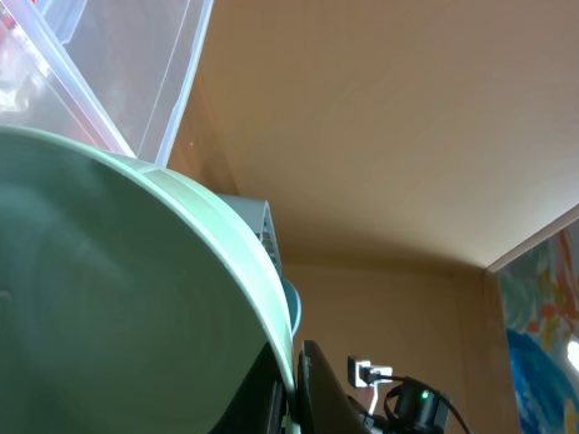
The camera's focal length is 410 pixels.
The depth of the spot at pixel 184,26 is 26.9 centimeters.
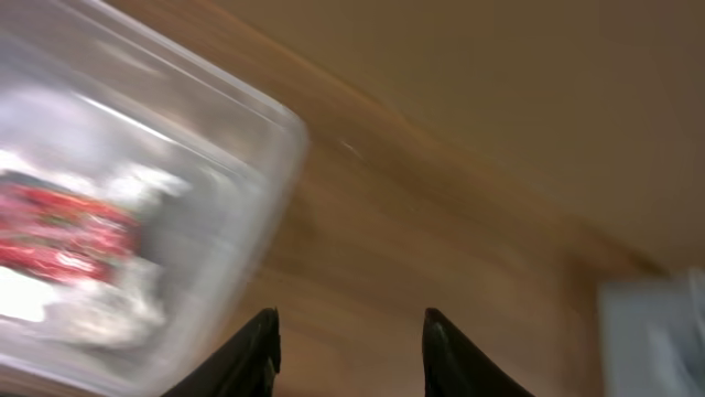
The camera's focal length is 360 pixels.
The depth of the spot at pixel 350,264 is 34.0 centimeters.
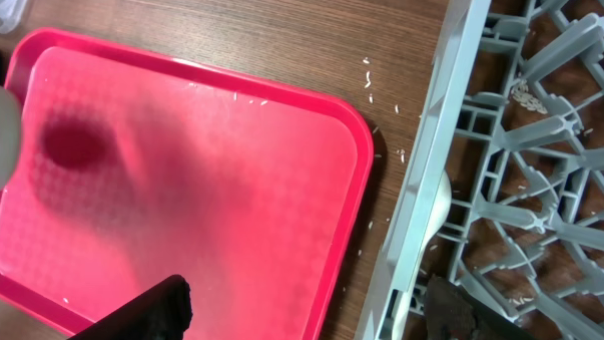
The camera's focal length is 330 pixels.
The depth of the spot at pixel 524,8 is 24.4 centimeters.
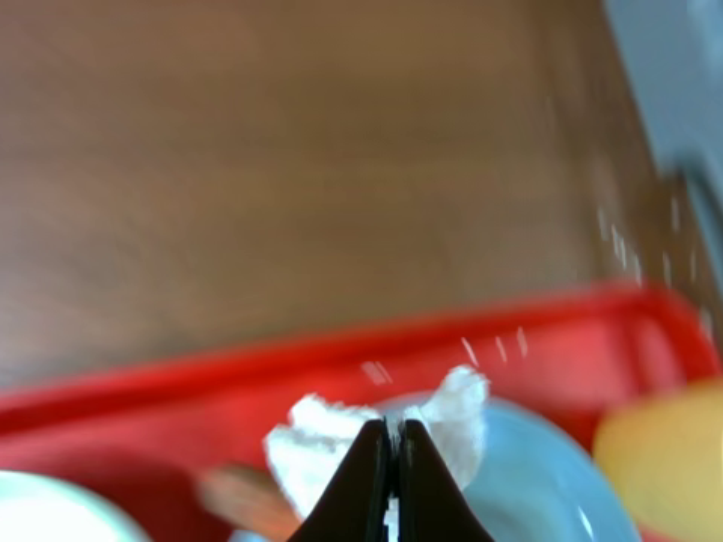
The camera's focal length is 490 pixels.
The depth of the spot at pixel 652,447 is 18.9 centimeters.
